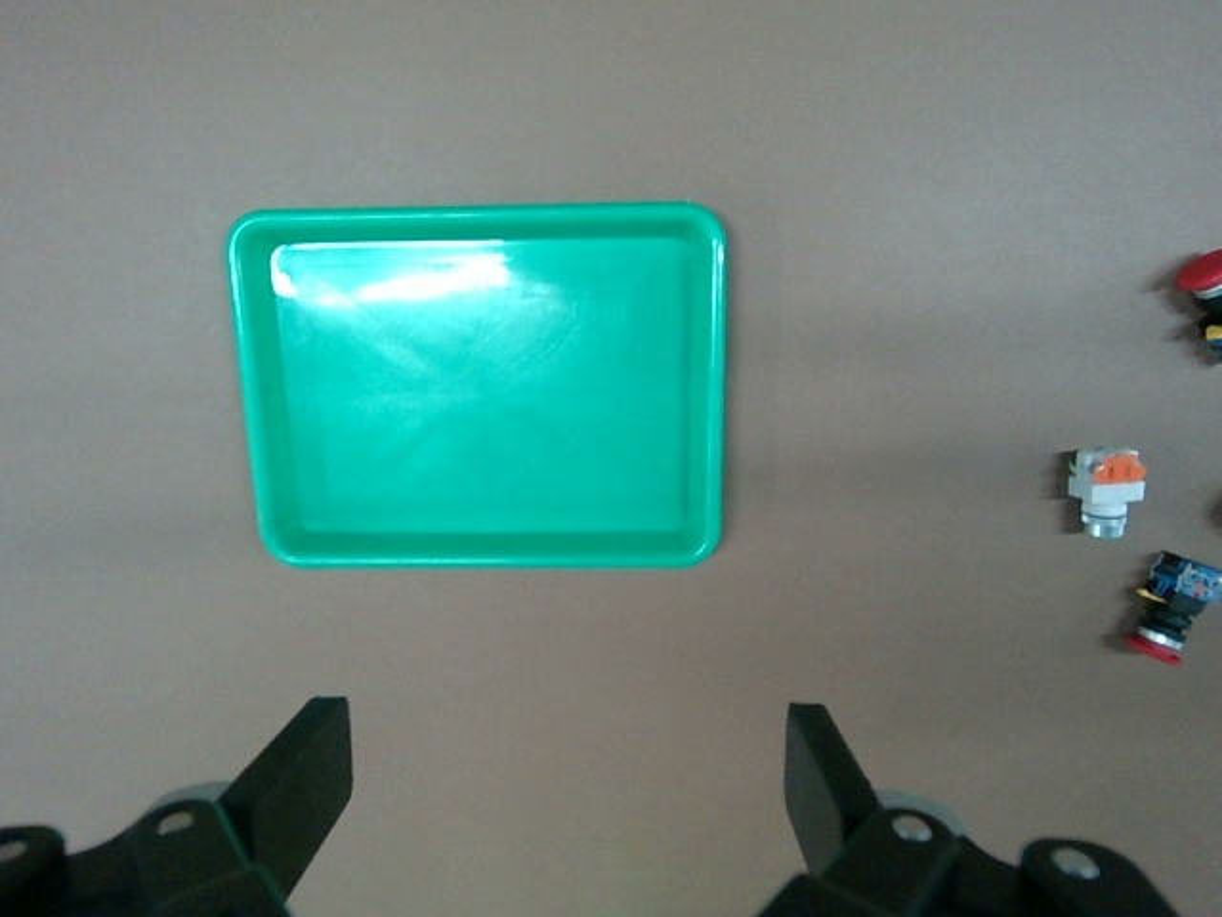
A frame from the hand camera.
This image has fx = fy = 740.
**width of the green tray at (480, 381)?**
Approximately 33.9 centimetres.

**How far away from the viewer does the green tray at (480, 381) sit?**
Approximately 53.6 centimetres.

